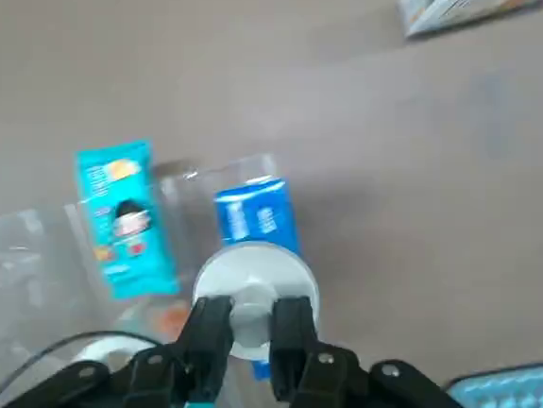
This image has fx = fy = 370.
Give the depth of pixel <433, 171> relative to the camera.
Around 387 millimetres.
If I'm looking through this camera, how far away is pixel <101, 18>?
Around 383 millimetres.
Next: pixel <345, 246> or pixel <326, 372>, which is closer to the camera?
Pixel <326, 372>.
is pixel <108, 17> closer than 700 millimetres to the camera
Yes.
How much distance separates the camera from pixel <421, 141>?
Around 384 millimetres.
